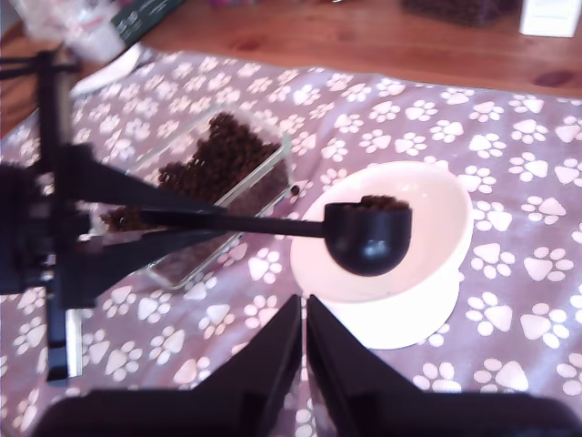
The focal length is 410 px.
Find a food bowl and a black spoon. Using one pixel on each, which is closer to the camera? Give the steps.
Food bowl: at (393, 309), depth ≈ 25.1 cm
Black spoon: at (366, 241), depth ≈ 19.9 cm
Comparison: 19.9 < 25.1
Closer: black spoon
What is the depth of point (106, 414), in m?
0.053
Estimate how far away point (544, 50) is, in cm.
46.6
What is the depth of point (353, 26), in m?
0.588
